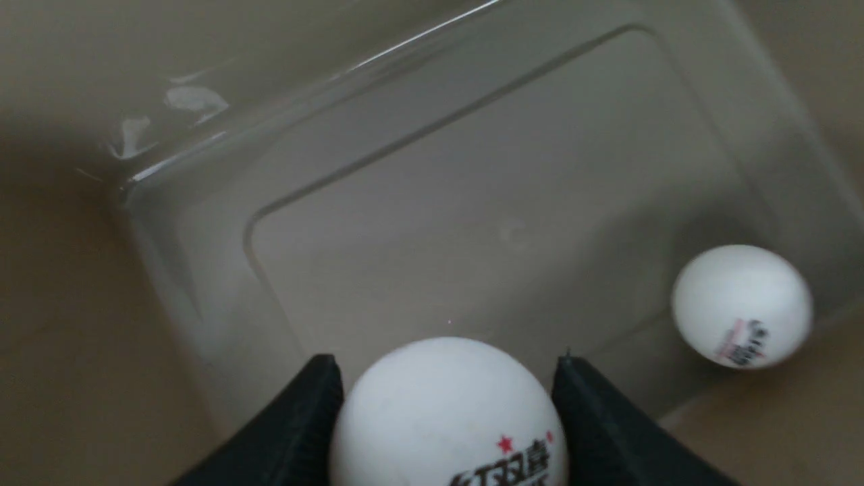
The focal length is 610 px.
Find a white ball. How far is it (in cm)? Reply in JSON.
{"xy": [448, 420], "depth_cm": 9.3}
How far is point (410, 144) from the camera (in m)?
0.220
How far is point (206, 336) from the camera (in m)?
0.203
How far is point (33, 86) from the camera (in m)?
0.161
